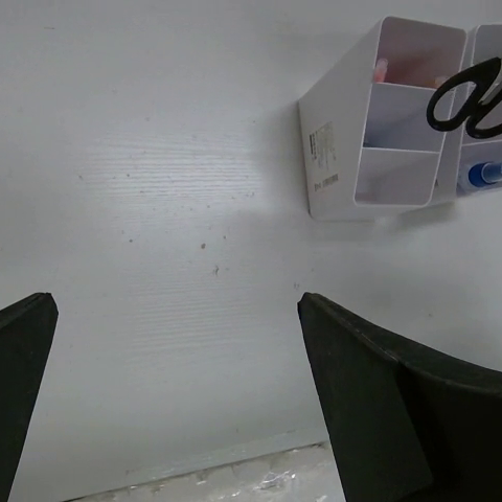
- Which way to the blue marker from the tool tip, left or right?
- Right.
